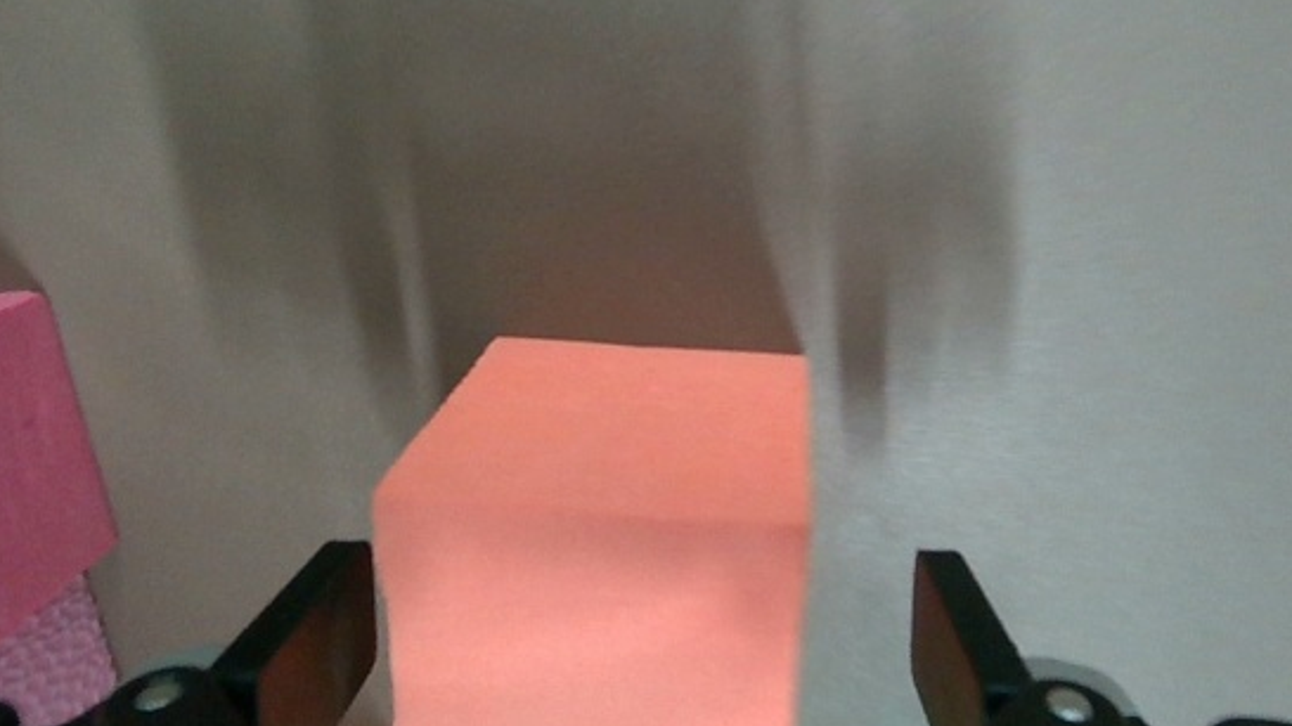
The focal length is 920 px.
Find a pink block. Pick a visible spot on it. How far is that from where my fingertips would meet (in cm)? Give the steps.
Where the fingertips would meet: pixel (645, 597), depth ≈ 16.4 cm
Pink block: pixel (24, 514), depth ≈ 18.0 cm
Ahead = object depth - fingertip depth = 18.0 - 16.4 = 1.6 cm
Right of the fingertips ≈ -12.4 cm
Down from the fingertips ≈ -1.0 cm
Total distance = sqrt(ahead^2 + right^2 + down^2) = sqrt(1.6^2 + (-12.4)^2 + (-1.0)^2) = 12.5 cm
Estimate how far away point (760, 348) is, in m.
0.177
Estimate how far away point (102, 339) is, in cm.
18.9
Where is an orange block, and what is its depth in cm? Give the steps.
Pixel: (592, 523)
Edge pixels: (379, 573), (803, 573)
Size in pixels = 803 - 379 = 424 px
True size ≈ 5.6 cm
Distance from the camera = focal length * true size / size in pixels = 920 * 5.6 / 424 = 12.2 cm
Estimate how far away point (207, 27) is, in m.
0.169
